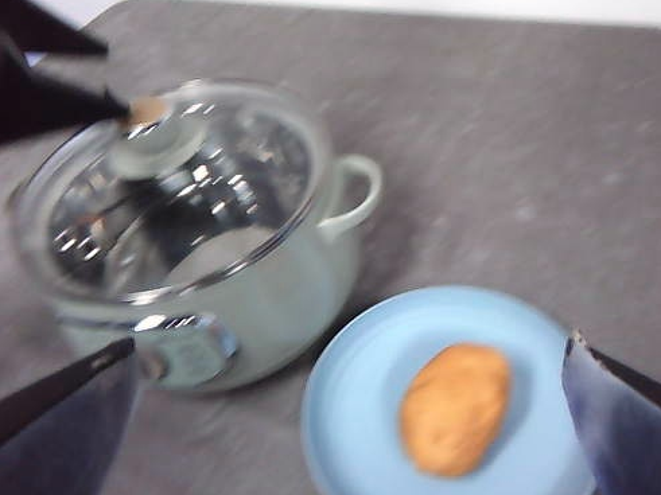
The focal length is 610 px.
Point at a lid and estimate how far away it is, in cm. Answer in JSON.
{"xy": [156, 205], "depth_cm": 53.7}
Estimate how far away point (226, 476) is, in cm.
42.9
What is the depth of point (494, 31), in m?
0.77
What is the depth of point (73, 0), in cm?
111.1
